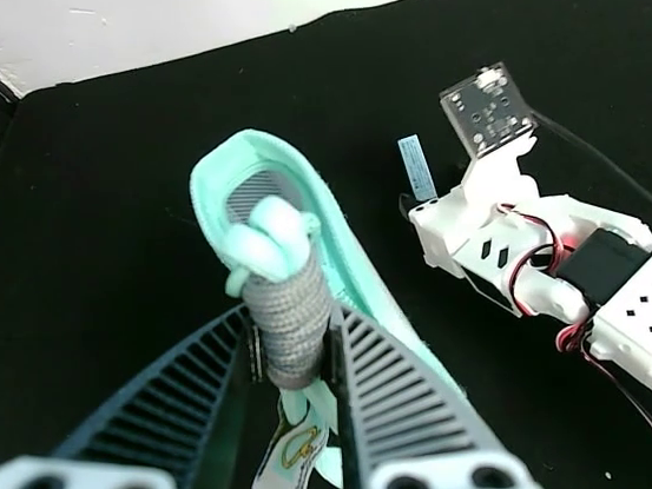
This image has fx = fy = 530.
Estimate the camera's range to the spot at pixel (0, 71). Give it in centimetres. The camera is 57.4 centimetres from the spot at pixel (0, 71).
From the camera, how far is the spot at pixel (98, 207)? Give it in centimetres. About 48.0 centimetres.
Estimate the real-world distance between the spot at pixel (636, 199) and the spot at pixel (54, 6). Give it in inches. They're about 20.6 inches apart.
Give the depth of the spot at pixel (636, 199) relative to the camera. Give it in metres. Its depth is about 0.360 metres.
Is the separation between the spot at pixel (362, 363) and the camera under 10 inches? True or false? True
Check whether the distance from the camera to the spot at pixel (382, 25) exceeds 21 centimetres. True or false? True
